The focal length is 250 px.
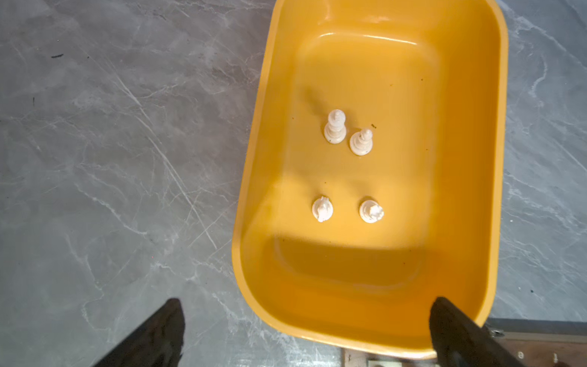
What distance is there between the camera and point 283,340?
22.4cm

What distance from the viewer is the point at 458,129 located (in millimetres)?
195

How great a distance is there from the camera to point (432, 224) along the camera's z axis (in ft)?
0.692

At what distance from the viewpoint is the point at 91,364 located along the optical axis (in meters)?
0.239

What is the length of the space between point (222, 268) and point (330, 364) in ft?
0.387

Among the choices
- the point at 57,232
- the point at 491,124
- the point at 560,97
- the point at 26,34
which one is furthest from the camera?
the point at 26,34

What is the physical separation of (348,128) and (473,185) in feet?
0.350

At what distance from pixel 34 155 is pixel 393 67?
354 millimetres

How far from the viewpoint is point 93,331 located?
24.1cm

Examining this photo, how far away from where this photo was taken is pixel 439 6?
186mm

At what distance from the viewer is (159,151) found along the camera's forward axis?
247 millimetres

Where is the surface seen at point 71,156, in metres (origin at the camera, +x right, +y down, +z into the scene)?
(-0.212, -0.025, 0.256)

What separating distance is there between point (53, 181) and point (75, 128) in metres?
0.051

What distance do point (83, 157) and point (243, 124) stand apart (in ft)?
0.513

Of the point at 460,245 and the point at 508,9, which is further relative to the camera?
the point at 508,9

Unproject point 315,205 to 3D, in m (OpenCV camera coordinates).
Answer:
(0.020, 0.017, 0.220)

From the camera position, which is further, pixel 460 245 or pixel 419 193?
pixel 419 193

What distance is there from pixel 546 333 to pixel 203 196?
12.15 inches

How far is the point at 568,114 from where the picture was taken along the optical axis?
0.699 ft

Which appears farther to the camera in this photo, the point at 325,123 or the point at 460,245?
the point at 325,123

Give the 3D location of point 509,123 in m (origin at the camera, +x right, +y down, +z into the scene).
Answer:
(0.198, -0.052, 0.218)

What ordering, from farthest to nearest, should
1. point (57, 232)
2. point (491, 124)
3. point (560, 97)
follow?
point (57, 232), point (560, 97), point (491, 124)

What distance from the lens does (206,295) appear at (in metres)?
0.233
